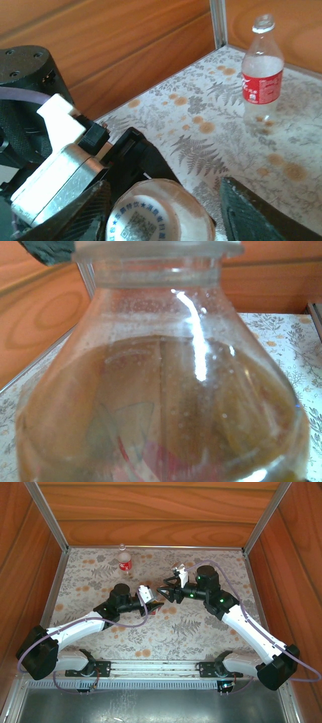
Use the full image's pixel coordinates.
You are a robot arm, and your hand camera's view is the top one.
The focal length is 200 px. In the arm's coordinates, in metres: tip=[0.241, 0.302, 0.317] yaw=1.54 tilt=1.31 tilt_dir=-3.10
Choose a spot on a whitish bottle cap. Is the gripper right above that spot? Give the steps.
Whitish bottle cap: at (158, 213)
Going straight down, the gripper lands at: (165, 187)
Gap right in the picture ≈ -0.002 m
Gap up in the picture ≈ -0.016 m
Picture right, in the arm's axes = (cos(yaw), sin(yaw)) = (cos(1.54), sin(1.54)) = (0.031, 1.000)
Picture up, in the arm's axes = (-sin(yaw), cos(yaw)) = (-1.000, 0.031)
Move = gap right · picture right + gap up · picture up = -0.002 · (0.031, 1.000) + (-0.016) · (-1.000, 0.031) = (0.016, -0.002) m
New position = tip + move = (0.241, 0.302) + (0.016, -0.002) = (0.257, 0.300) m
Length of the move = √(0.016² + (-0.002)²) = 0.016 m
Lined up (within 0.02 m)? 0.016 < 0.02, so yes
